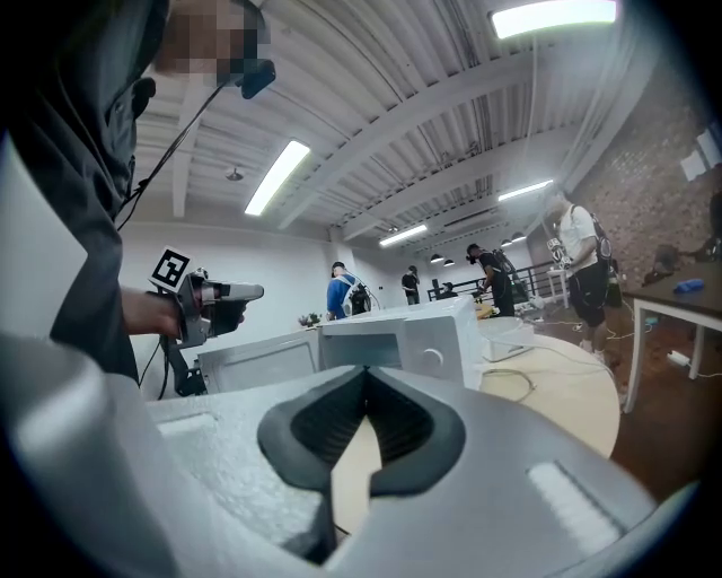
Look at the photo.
Prompt: Can you see whether the surface at <328, 157> or the surface at <227, 244> is farther from the camera? Answer in a sentence.
Response: The surface at <227, 244> is farther.

Prompt: Do you think the surface at <478, 191> or the surface at <234, 373> is closer to the camera? Tell me briefly.
Response: The surface at <234, 373>, by the look of it.

Prompt: Estimate how far from the lens the surface at <370, 177> is. Tell me briefly.
Response: Somewhere near 2.47 meters.

Prompt: Report the depth value at the surface at <316, 230>. Answer in a sentence.
Response: The surface at <316, 230> sits about 3.58 meters away.

Prompt: Give the depth of the surface at <354, 233> relative to the camera. Answer in a sentence.
Response: It's about 3.75 meters away.

Prompt: Distance, the surface at <354, 233> to the surface at <328, 157>? Answer in a sentence.
Response: That's roughly 1.94 meters.

